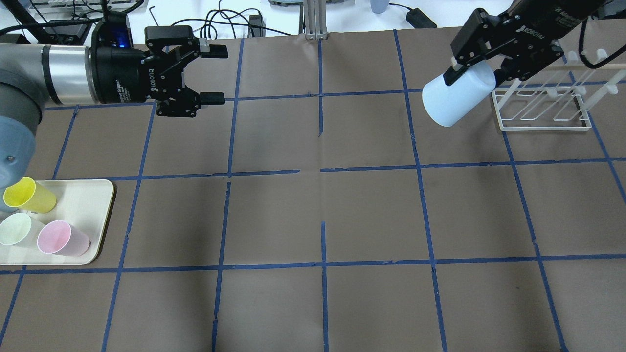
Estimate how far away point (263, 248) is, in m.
0.805
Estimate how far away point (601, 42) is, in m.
1.006
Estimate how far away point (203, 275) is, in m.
0.791
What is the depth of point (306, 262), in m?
0.791
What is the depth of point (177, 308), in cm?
76.4
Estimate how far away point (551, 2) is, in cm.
36.2
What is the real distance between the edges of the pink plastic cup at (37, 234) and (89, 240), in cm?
10.1
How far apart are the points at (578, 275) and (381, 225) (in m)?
0.434
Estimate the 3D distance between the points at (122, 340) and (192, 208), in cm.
32.0
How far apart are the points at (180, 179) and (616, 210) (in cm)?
106.8
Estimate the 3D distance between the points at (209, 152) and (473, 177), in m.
0.688
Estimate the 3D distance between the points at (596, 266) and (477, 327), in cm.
30.5
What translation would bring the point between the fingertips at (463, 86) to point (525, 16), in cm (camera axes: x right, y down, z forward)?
1.6, -4.6, -12.2
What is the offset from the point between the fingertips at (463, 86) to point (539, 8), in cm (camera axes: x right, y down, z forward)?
2.3, -4.9, -13.5
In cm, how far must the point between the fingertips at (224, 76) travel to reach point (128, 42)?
14.7
